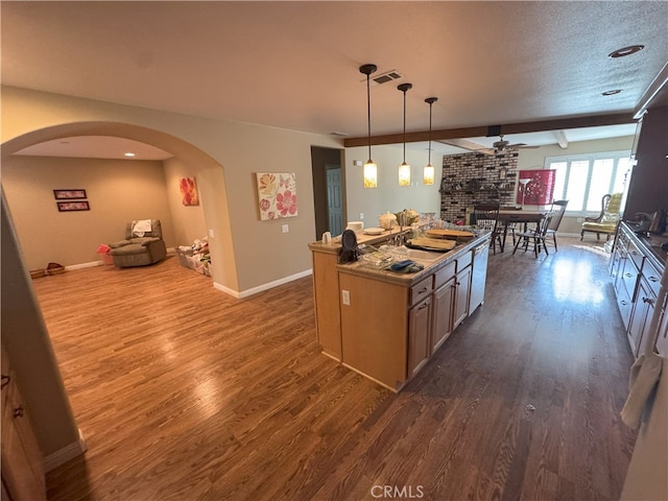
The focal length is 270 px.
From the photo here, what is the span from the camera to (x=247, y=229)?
3.93 meters

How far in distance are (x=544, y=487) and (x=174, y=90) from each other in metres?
3.71

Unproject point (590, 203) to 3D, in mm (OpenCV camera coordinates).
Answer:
(6692, -1240, 7141)

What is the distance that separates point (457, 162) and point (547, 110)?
561 centimetres

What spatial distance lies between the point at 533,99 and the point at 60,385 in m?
4.58

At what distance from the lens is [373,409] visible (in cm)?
196

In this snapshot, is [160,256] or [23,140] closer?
[23,140]

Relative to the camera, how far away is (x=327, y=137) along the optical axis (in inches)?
189

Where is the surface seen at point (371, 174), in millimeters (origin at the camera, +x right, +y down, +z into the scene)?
(332, -679, 2453)

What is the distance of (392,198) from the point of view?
6.66m

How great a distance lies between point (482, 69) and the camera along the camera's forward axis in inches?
82.4

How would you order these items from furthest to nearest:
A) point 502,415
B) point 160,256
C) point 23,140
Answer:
point 160,256, point 23,140, point 502,415

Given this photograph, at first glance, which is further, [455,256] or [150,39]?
[455,256]

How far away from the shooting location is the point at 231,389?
2.18 m

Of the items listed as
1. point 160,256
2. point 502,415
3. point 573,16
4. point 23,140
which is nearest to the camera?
point 573,16

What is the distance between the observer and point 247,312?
3.51m

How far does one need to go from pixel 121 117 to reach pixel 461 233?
361cm

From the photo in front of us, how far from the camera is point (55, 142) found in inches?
164

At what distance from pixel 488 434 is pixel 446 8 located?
242 centimetres

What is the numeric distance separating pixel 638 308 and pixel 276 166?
14.1ft

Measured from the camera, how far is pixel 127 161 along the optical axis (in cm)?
636

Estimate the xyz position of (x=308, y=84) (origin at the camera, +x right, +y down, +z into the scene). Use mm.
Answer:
(-218, -1421, 2334)

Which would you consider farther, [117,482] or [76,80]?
[76,80]
